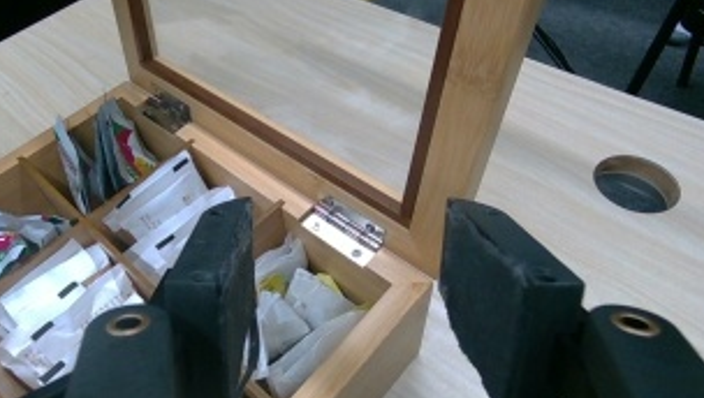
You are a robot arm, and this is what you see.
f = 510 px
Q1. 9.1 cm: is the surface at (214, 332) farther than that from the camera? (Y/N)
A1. N.

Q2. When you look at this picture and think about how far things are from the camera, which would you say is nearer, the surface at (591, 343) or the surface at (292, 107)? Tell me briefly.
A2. The surface at (591, 343), by the look of it.

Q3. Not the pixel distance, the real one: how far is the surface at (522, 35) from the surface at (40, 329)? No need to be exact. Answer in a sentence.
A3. I get 22 cm.

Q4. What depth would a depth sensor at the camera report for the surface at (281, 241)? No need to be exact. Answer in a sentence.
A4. I'd estimate 25 cm.

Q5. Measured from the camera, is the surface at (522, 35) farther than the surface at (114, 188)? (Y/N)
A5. N.

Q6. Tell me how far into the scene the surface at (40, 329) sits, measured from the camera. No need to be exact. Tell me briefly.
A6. Estimated at 20 cm.

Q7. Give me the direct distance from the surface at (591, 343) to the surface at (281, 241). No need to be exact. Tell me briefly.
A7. ~19 cm

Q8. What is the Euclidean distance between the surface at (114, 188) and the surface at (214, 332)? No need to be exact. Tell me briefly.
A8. Around 22 cm, point to point.

